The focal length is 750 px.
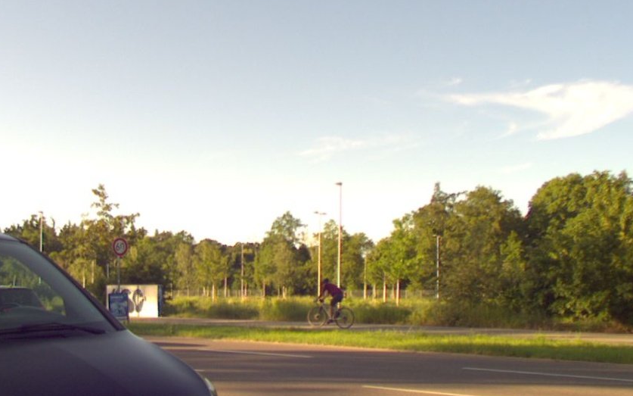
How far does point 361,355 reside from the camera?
644 inches

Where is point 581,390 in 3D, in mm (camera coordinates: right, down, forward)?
(3511, 2545, 10799)

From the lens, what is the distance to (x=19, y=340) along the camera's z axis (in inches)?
131

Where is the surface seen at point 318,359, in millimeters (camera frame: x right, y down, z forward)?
(11, 3064, 14755)

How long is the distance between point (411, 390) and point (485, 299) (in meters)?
17.0

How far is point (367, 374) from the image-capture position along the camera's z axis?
12290 mm

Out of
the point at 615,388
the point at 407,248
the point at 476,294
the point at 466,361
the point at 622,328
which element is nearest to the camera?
the point at 615,388

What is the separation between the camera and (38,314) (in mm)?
3999

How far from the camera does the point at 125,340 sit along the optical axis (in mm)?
3712

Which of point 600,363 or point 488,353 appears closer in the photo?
point 600,363

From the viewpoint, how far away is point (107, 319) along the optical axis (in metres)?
4.08

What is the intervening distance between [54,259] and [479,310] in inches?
931

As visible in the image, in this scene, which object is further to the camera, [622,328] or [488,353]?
[622,328]

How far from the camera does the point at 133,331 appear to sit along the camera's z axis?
401 centimetres

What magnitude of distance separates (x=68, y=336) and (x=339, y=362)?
11.1 m

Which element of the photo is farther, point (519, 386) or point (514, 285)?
point (514, 285)

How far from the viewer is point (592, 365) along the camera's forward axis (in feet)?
50.6

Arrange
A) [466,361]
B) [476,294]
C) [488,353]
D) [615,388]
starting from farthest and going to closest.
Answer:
[476,294] > [488,353] > [466,361] > [615,388]

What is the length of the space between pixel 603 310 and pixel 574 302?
1136mm

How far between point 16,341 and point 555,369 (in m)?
12.3

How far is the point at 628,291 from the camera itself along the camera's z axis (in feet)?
77.7

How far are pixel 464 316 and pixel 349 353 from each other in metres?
10.4

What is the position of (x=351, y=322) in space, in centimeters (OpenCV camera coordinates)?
(108, 398, 2518)
